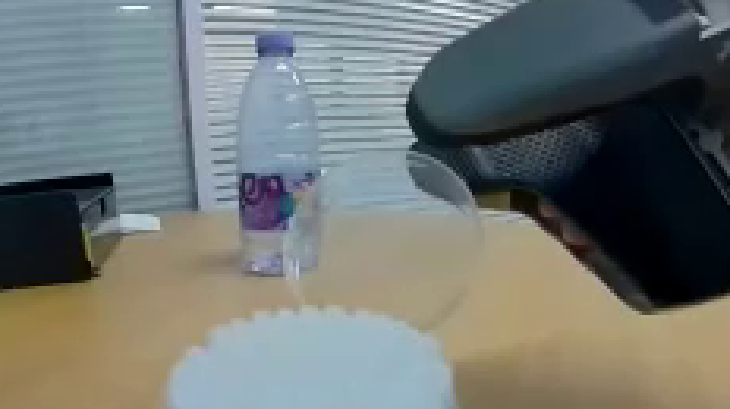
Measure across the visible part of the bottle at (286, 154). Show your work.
Actual span ≈ 6.6 cm
Edge pixels: (237, 154), (319, 154)
Apparent span = 319 − 237 = 82 px
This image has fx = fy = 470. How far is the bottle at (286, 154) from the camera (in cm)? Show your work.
Depth = focal length × actual span / apparent span = 470 × 6.6 / 82 = 37.8 cm
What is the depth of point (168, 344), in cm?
27.7
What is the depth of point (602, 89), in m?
0.107
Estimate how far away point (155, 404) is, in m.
0.214
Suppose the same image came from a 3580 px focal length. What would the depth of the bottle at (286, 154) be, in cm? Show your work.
Depth = focal length × actual span / apparent span = 3580 × 6.6 / 82 = 288.1 cm
